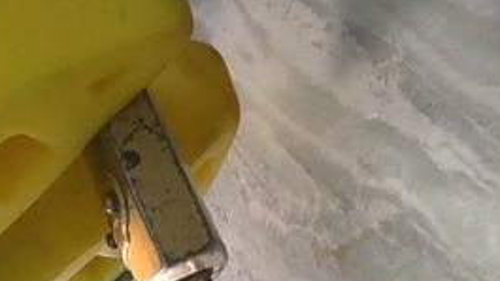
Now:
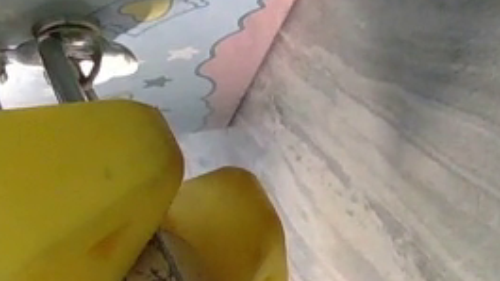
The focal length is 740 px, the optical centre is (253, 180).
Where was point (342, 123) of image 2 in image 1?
out of view
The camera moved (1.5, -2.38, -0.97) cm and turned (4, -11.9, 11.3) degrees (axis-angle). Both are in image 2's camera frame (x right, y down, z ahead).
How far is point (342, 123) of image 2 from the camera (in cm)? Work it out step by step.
Same point in image 1: out of view, so can't triangulate
Estimated depth ≈ 12.6 cm
